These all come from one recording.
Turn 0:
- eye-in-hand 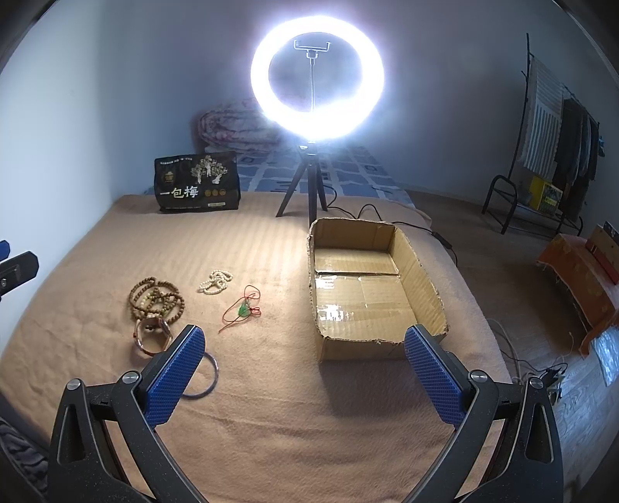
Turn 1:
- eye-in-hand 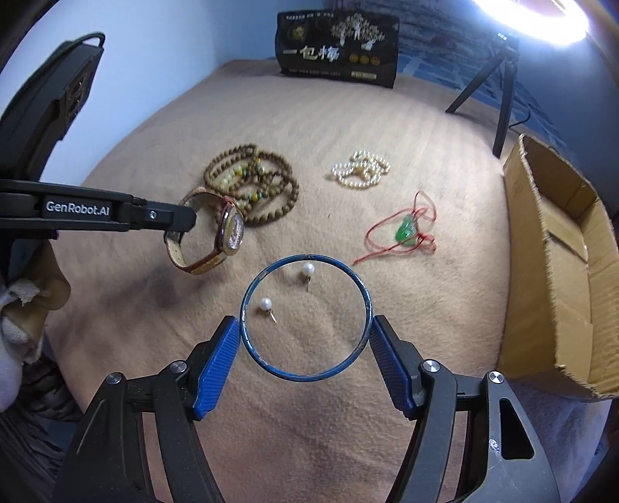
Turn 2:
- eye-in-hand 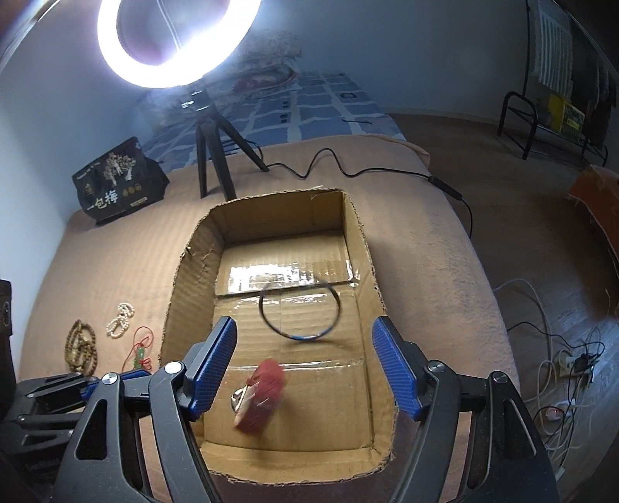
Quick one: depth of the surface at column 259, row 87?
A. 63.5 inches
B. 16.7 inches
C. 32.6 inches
C
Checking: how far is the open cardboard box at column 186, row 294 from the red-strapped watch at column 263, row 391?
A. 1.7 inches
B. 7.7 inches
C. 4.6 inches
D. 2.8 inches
C
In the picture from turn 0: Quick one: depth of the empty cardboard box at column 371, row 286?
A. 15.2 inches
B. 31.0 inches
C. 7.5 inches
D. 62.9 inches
A
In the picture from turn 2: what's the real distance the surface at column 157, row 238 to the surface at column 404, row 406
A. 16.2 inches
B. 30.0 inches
A
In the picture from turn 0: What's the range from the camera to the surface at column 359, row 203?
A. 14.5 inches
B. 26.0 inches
B
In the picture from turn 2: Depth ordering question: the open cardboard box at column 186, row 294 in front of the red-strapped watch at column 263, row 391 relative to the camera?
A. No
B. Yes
A
